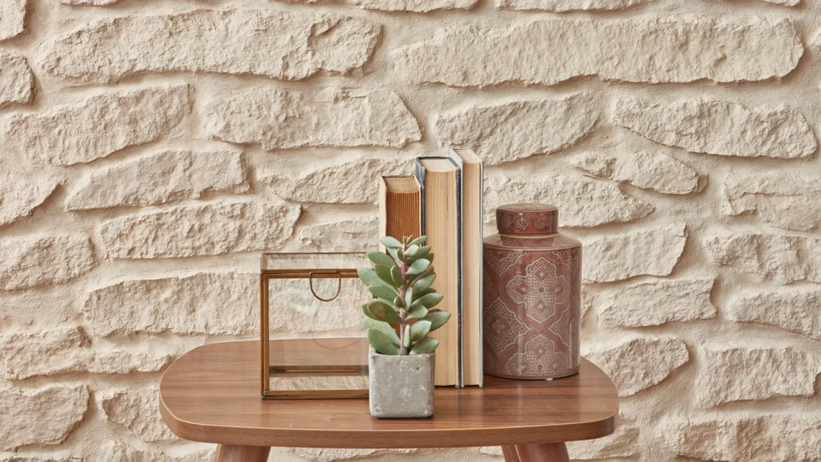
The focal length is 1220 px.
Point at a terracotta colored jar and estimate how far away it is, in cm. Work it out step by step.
Location: (531, 296)
Opposite edges: (530, 204), (533, 378)
Size in pixels = sqrt((533 - 530)^2 + (378 - 204)^2) = 174 px
Actual size: about 17.5 cm
Distance from the camera = focal length * actual size / size in pixels = 1220 * 17.5 / 174 = 122.7 cm
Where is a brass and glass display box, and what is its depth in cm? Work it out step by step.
Location: (312, 326)
Opposite edges: (310, 254), (315, 397)
Size in pixels = sqrt((315 - 310)^2 + (397 - 254)^2) = 143 px
Actual size: about 13.7 cm
Distance from the camera = focal length * actual size / size in pixels = 1220 * 13.7 / 143 = 116.9 cm
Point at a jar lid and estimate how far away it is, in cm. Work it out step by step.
Location: (527, 219)
Opposite edges: (496, 219), (558, 219)
Size in pixels = 558 - 496 = 62 px
Actual size: about 6.3 cm
Distance from the camera = focal length * actual size / size in pixels = 1220 * 6.3 / 62 = 124.0 cm
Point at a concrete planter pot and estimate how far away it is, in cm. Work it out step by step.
Location: (401, 385)
Opposite edges: (369, 371), (433, 398)
Size in pixels = sqrt((433 - 369)^2 + (398 - 371)^2) = 69 px
Actual size: about 6.3 cm
Distance from the camera = focal length * actual size / size in pixels = 1220 * 6.3 / 69 = 111.4 cm
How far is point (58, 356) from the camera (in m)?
1.605
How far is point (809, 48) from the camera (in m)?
1.641
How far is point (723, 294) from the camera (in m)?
1.661
